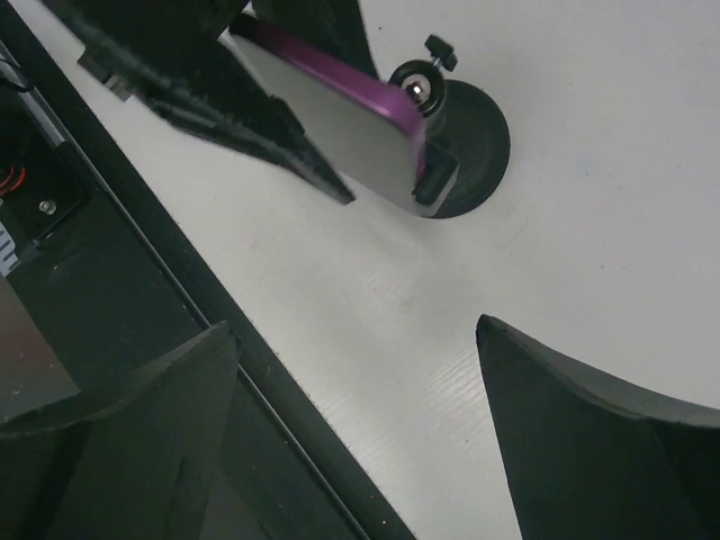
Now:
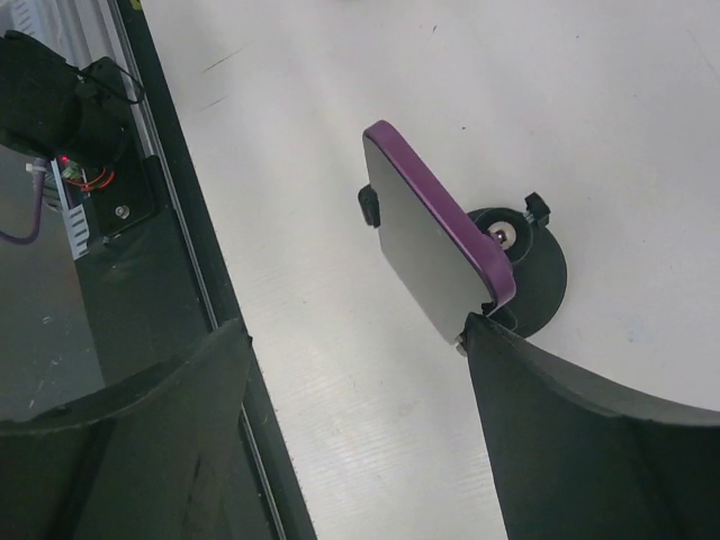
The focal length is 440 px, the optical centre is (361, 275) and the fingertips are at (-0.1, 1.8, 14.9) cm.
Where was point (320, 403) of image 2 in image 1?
[320, 330]
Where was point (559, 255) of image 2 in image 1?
[494, 109]
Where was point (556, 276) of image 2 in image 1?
[496, 129]
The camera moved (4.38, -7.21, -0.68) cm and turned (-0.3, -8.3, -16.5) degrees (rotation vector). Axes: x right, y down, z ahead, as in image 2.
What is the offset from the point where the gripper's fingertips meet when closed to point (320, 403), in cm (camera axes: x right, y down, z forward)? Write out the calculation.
Same point in image 1: (320, 330)
Lens distortion: small
With the camera's turn undone = (320, 330) rotated by (0.3, 8.3, 16.5) degrees = (369, 323)
Disparity in y = 323 - 403 = -80 px
Pixels from centre = 323 - 275 = 48 px
Depth = (focal length · move down - pixels from centre · move ahead) / disparity = (440 · (-7.21) - 48 · (-0.68)) / (-80) = (-3172.4 - (-32.64)) / (-80) = -3139.76 / (-80) = 39.2 cm
Right of the camera = (x - centre x) · depth / focal length = (320 - 361) · 39.2 / 440 = -3.7 cm
Down from the camera = (y - centre y) · depth / focal length = (403 - 275) · 39.2 / 440 = 11.4 cm
From the fingertips = (right, down, depth) - fingertips = (-3.7, 11.4, 39.2) - (-0.1, 1.8, 14.9) = (-3.6, 9.6, 24.3) cm
Would closing now pinch that exact spot? no
